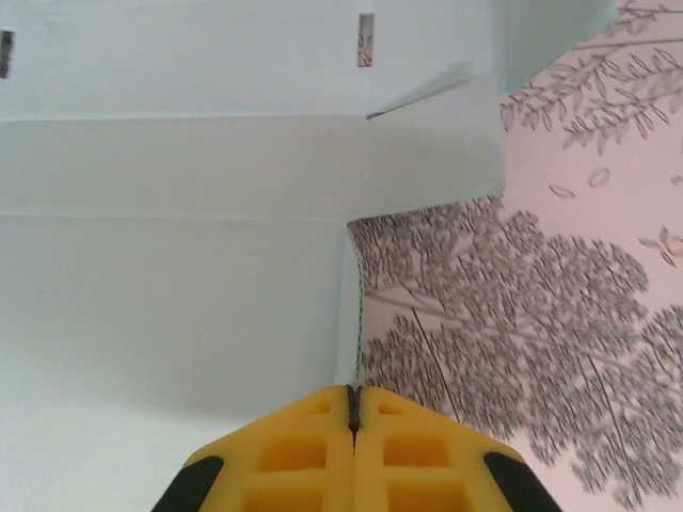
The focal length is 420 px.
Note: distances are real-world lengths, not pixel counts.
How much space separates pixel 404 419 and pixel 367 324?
0.06 metres

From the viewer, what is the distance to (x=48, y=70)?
167mm

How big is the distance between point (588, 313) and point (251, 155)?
0.12 metres

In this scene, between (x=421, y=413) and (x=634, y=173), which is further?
(x=634, y=173)

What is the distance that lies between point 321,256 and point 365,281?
17 mm

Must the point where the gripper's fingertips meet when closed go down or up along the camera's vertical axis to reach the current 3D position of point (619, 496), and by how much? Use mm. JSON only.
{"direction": "down", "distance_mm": 31}

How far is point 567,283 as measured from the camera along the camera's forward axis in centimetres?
12.5

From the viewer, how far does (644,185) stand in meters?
0.13

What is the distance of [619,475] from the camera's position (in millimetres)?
113

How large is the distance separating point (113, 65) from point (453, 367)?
16.9cm

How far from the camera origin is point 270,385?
0.13 meters

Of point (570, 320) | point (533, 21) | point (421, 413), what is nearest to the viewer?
point (421, 413)

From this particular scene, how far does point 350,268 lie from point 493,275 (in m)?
0.04

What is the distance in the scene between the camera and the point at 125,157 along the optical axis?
0.15 m

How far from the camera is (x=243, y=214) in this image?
0.14 m

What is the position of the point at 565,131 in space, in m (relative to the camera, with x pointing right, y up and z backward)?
(0.072, 0.041, -0.134)

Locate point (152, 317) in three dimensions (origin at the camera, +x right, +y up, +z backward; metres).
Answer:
(-0.065, -0.021, -0.140)

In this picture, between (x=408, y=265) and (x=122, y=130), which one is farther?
(x=122, y=130)

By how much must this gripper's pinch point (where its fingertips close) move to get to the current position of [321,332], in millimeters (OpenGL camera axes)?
(-9, 10, -38)

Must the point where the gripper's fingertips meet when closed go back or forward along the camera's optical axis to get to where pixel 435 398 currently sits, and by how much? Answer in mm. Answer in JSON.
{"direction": "forward", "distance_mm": 30}

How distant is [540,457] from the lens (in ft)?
0.38

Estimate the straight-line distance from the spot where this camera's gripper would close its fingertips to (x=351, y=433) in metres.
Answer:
0.02

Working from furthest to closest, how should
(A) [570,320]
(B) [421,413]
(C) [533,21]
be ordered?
1. (C) [533,21]
2. (A) [570,320]
3. (B) [421,413]

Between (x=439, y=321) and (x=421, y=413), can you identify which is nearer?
(x=421, y=413)

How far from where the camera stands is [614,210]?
0.418 ft

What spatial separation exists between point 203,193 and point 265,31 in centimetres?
6.7

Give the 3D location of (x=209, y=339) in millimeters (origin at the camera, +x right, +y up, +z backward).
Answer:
(-44, -27, -136)
